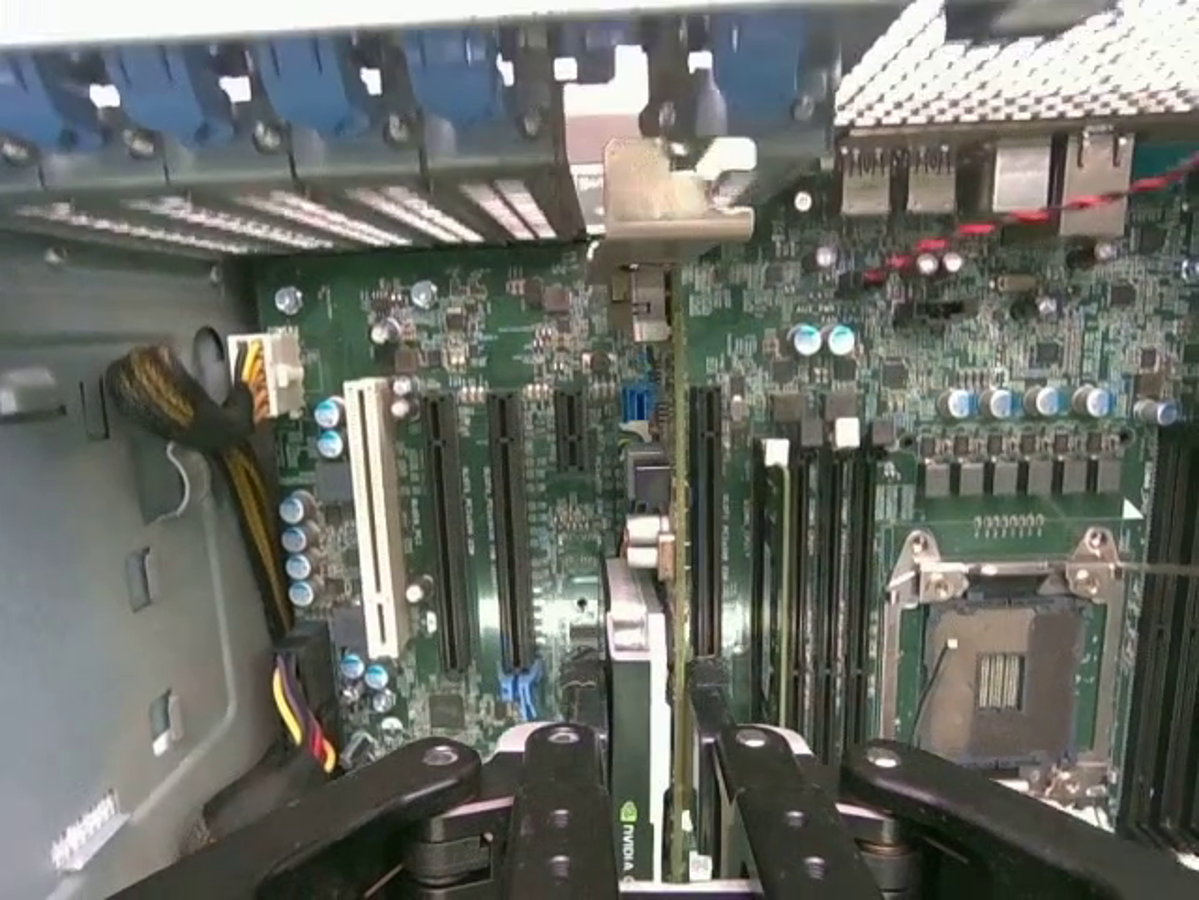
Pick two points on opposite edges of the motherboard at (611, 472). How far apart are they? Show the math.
Actual size ~ 27.5 cm
Edge pixels: (278, 456), (1152, 499)
Size in the image = sqrt((1152 - 278)**2 + (499 - 456)**2) = 875 px
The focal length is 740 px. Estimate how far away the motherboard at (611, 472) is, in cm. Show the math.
Distance from the camera = focal length * actual size / size in the image = 740 * 27.5 / 875 = 23.3 cm
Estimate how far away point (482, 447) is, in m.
0.231
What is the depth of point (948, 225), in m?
0.215
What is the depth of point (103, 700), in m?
0.166
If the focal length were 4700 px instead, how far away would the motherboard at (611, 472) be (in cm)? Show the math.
Distance from the camera = focal length * actual size / size in the image = 4700 * 27.5 / 875 = 147.7 cm
